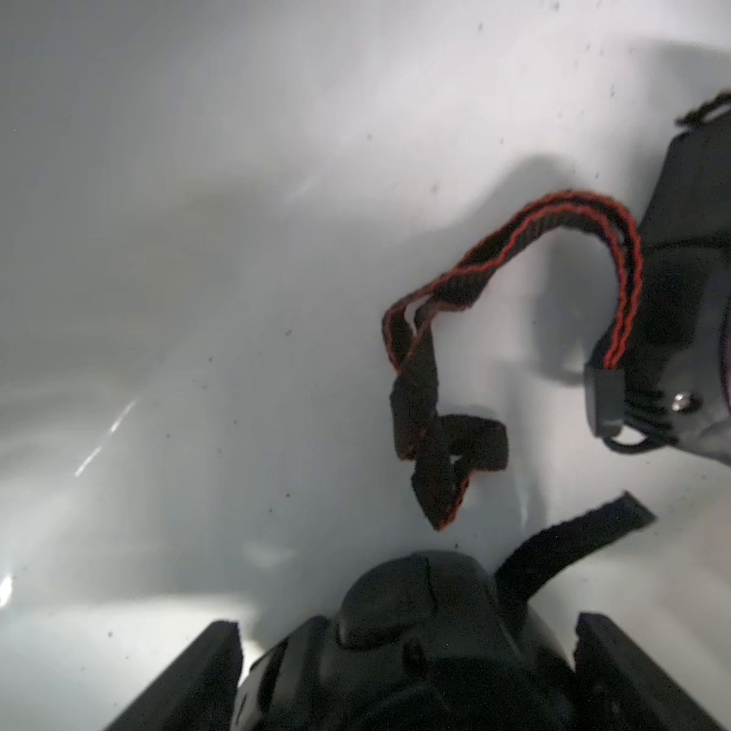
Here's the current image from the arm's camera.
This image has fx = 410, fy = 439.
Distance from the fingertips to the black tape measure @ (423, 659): 2.1 cm.
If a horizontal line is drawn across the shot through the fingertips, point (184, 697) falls below it.
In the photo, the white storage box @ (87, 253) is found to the left of the gripper.
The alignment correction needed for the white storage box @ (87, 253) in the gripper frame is 6.7 cm left and 7.4 cm up.
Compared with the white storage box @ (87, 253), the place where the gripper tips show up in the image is lower.
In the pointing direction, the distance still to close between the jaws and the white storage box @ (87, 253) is 2.7 cm.
